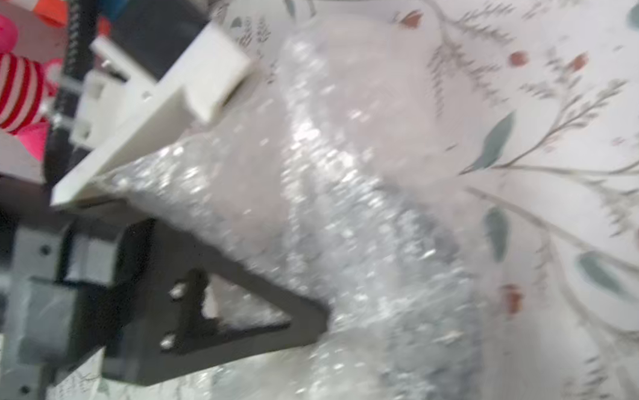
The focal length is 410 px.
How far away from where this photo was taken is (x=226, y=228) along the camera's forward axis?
0.541ft

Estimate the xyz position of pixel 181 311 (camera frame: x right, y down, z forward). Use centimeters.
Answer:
(-5.3, 4.2, 16.9)

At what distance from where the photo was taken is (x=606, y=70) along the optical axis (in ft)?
0.494

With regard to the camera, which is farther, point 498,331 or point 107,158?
point 107,158

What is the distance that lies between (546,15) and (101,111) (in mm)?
195

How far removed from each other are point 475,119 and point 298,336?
124mm

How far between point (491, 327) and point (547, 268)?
0.097 ft

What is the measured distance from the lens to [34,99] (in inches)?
20.42

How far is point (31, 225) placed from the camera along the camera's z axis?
144 millimetres

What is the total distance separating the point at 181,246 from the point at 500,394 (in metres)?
0.131

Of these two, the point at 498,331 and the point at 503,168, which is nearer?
the point at 498,331

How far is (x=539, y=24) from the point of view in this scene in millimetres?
181

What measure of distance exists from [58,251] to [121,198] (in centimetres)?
2.9

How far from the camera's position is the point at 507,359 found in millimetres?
137

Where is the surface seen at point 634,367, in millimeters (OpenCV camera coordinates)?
(99, 49, 109)

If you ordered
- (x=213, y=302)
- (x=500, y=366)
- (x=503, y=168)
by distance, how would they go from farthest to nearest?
(x=213, y=302)
(x=503, y=168)
(x=500, y=366)

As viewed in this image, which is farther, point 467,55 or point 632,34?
point 467,55

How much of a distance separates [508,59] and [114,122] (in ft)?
0.565

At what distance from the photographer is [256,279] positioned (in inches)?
6.68

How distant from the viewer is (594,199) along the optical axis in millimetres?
136

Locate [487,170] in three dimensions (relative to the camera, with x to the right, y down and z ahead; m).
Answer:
(0.075, -0.012, 0.172)

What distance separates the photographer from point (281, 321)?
18.0 cm

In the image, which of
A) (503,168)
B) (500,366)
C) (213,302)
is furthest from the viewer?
(213,302)
